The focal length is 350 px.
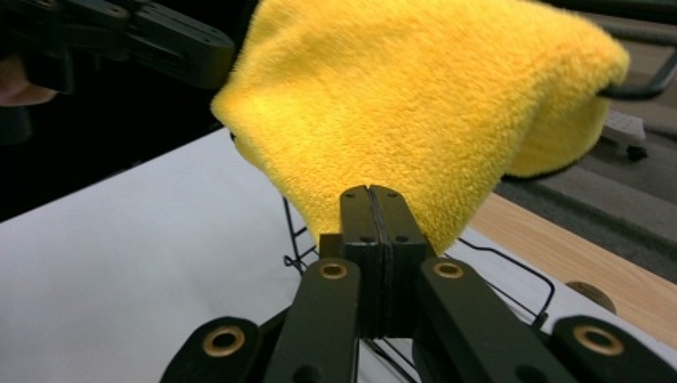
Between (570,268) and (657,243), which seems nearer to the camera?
(570,268)

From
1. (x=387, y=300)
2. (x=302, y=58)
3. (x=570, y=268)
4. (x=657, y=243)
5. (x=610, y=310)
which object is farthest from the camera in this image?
(x=657, y=243)

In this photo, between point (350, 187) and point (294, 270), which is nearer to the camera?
point (350, 187)

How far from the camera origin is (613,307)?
337 mm

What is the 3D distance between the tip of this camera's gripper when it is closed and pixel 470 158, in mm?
37

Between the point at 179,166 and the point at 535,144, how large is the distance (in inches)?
19.92

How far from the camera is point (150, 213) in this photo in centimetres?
45.2

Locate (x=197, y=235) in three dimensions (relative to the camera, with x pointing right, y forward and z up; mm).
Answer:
(-171, 420, -54)

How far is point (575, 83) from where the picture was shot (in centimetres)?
11.3

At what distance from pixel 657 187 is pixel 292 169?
1713mm

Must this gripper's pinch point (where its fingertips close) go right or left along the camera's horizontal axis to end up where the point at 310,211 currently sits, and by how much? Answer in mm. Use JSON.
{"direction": "left", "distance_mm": 20}

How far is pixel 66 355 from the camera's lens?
1.037ft

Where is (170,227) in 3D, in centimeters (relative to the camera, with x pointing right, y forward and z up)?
(-20.9, 43.2, -4.5)

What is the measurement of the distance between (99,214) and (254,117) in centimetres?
39.9

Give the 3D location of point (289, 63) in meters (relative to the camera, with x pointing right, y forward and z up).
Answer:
(-0.023, 0.165, 0.061)

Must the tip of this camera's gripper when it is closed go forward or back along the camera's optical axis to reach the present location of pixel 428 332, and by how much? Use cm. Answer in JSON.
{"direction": "back", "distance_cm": 4.0}

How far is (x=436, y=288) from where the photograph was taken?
64mm

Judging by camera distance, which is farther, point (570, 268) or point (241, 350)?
point (570, 268)

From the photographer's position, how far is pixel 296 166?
0.155 metres

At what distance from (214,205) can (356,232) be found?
0.411m

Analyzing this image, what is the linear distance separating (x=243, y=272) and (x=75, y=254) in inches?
8.21

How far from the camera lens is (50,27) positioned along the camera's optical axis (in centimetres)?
13.8

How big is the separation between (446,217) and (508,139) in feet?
0.121

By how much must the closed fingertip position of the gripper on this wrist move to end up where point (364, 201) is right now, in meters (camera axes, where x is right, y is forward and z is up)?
(-0.001, -0.008, 0.003)

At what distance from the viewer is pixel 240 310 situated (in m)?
0.342

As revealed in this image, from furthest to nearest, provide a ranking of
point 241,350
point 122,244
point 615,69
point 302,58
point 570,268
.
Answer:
point 122,244, point 570,268, point 302,58, point 615,69, point 241,350

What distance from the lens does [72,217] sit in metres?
0.451
